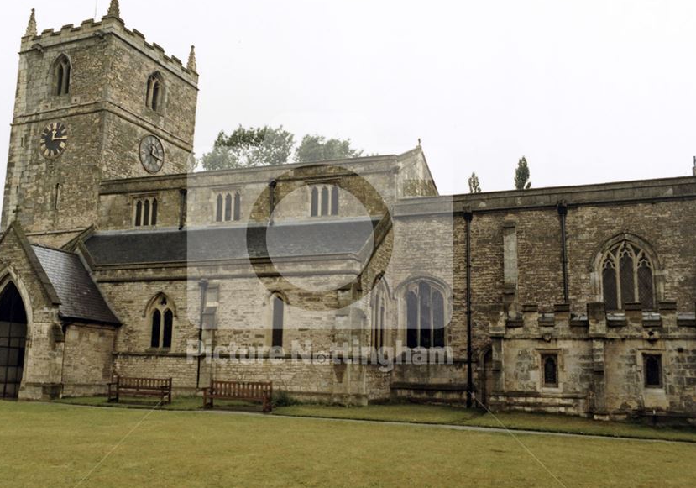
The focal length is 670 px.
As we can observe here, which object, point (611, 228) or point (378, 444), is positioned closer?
point (378, 444)

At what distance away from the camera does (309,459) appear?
40.5 ft

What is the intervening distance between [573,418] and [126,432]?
45.0 feet

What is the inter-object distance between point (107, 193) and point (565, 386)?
25.1 metres

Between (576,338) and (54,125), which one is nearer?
(576,338)

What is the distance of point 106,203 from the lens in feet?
116

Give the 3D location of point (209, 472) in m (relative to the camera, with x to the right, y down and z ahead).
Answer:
(-2.25, 3.70, 10.72)

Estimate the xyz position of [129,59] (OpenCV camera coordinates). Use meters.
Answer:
(-12.66, -10.71, 38.09)

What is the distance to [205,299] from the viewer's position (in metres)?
27.1

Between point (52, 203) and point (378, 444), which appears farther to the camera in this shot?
point (52, 203)

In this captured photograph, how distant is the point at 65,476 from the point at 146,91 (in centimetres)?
3291

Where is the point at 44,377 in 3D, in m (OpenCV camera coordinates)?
(-11.58, 5.10, 24.98)

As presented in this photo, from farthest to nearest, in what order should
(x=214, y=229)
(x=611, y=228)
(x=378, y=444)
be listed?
(x=214, y=229), (x=611, y=228), (x=378, y=444)

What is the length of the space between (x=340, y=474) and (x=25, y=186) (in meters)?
33.0

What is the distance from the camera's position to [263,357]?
84.3ft

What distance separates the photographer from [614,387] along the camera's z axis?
2159cm

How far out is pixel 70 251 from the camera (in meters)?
32.1

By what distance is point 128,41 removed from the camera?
37.8 m

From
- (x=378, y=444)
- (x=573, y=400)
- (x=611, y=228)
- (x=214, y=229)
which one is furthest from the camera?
(x=214, y=229)

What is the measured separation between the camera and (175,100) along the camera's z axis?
4140 cm

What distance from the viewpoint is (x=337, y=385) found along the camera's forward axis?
2435 cm

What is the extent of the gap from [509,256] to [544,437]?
1165 centimetres

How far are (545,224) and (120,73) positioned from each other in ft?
81.2
